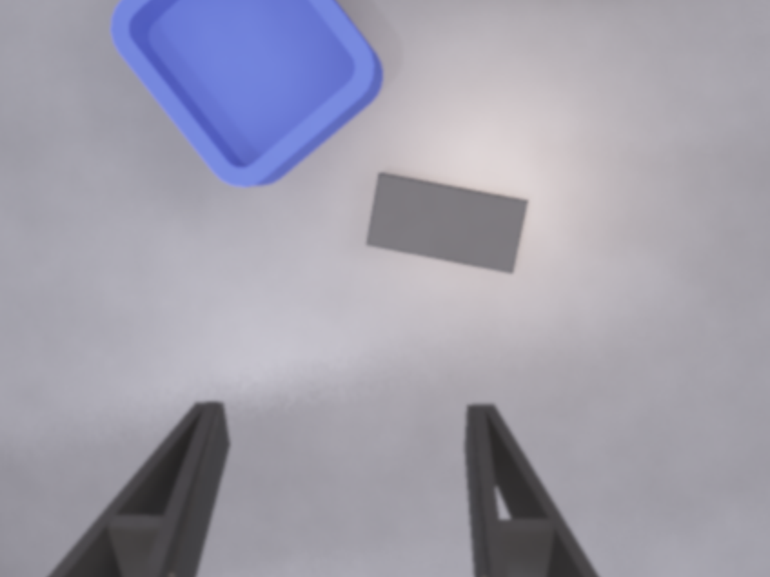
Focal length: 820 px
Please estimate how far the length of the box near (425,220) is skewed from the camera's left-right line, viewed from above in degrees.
10 deg.

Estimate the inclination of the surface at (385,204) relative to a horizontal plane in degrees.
1 deg.

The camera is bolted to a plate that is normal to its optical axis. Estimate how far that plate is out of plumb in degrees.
79 deg.

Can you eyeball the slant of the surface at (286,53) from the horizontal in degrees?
0 deg.

